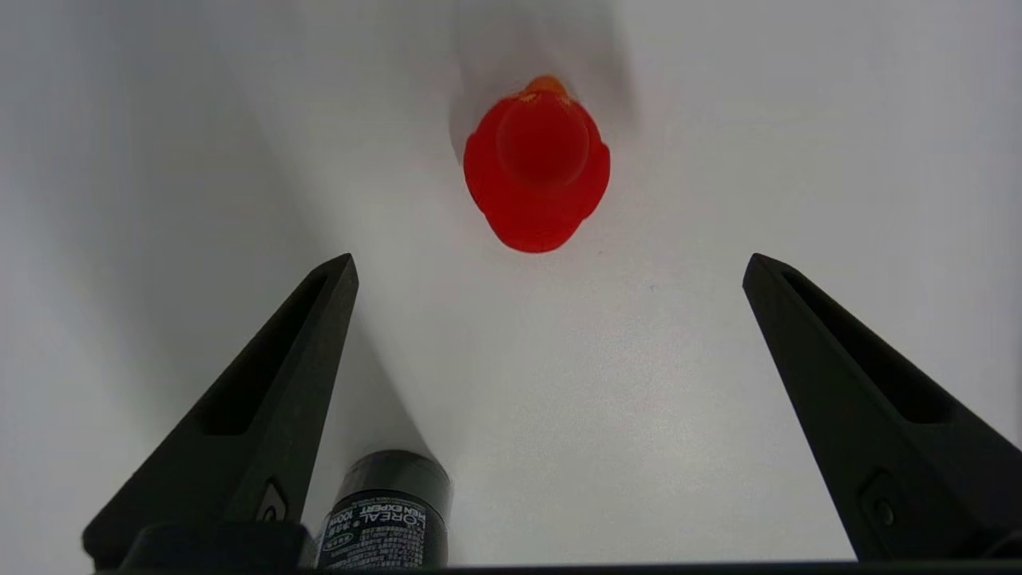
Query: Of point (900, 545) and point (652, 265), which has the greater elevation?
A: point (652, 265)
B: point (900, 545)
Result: B
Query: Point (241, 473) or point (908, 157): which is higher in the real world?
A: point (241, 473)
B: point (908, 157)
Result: A
